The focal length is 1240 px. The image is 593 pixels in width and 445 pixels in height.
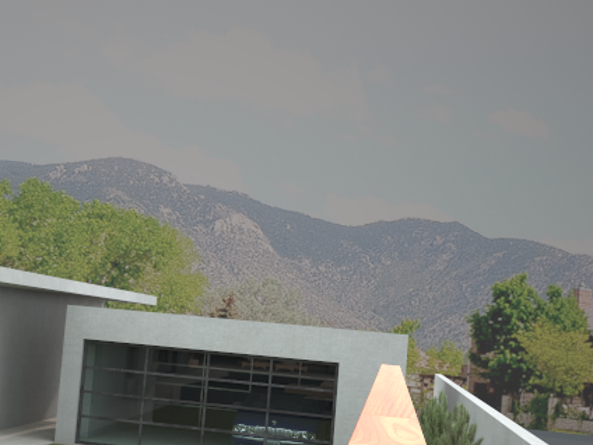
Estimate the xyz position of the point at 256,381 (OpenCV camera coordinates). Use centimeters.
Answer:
(-80, 314, 2451)

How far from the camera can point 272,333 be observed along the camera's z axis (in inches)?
962

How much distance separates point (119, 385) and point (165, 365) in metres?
1.03

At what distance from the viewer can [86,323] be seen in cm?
2471

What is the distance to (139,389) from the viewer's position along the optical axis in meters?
24.7

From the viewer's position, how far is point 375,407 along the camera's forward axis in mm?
3693

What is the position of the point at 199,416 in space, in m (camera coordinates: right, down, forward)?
(-1.94, 3.85, 24.53)

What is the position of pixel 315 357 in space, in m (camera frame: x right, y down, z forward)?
(0.34, 2.63, 24.32)

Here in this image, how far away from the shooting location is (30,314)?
27354 millimetres

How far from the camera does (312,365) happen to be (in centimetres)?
2446

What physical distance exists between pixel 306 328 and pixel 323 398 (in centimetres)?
140

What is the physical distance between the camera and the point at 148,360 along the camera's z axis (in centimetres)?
2470

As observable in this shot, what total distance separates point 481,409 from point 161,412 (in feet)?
27.3

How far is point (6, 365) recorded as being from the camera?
25.9 m

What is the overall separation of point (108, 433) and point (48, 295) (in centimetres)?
525

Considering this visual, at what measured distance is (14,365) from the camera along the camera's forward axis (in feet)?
86.8
